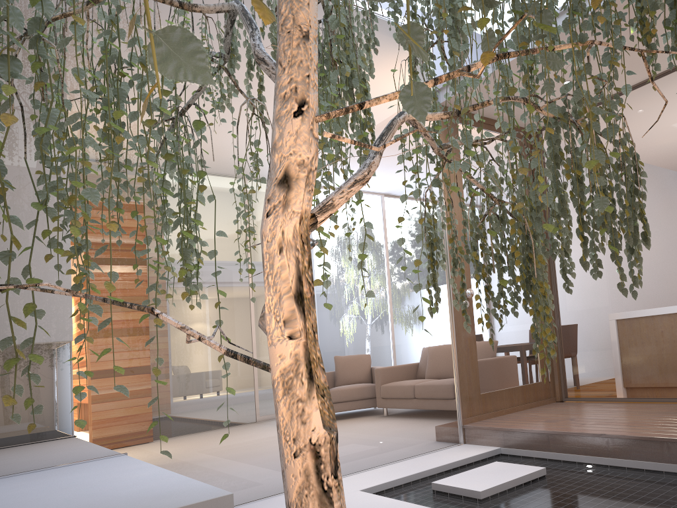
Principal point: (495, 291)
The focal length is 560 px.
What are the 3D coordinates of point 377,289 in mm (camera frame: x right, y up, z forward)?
(-795, 15, 3749)

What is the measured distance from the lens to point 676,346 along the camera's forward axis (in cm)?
411

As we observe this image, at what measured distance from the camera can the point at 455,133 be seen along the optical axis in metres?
4.41

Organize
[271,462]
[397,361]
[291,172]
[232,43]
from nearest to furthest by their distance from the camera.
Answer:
[291,172], [232,43], [271,462], [397,361]

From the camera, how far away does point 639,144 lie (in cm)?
432

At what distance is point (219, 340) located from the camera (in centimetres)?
302

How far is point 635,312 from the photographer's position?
14.3 ft

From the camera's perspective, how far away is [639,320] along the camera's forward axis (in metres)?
4.33

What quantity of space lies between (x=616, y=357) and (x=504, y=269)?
2997mm

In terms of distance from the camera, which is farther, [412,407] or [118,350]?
[412,407]

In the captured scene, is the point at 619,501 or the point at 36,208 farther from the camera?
the point at 619,501

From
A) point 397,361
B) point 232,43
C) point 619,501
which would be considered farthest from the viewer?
point 397,361

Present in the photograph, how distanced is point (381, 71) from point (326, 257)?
4.79ft

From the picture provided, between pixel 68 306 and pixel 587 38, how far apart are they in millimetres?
2702

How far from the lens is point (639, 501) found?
8.25 ft

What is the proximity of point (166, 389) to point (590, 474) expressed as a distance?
227cm

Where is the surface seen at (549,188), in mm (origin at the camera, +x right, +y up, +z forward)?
(178, 347, 1879)

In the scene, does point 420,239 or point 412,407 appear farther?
point 412,407

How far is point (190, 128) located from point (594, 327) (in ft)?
10.5

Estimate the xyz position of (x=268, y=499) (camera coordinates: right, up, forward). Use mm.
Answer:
(-1238, -1151, 3085)

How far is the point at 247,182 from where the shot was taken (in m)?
3.23

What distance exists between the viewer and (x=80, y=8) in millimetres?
1294

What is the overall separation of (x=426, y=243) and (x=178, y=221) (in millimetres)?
787
